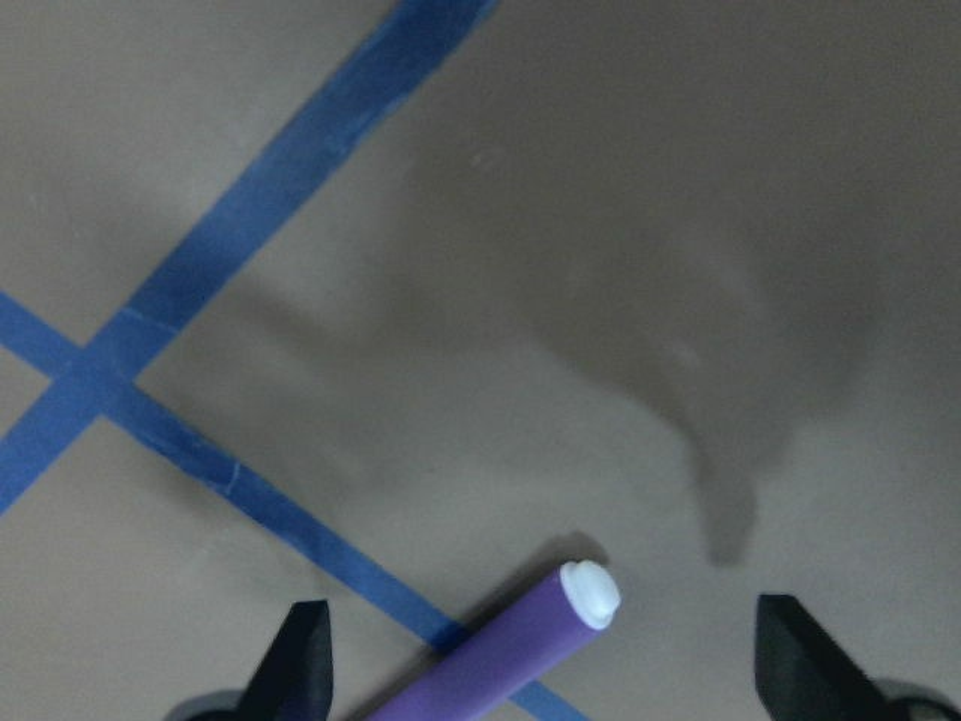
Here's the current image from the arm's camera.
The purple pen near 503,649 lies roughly 0.5 inches from the fingertips.
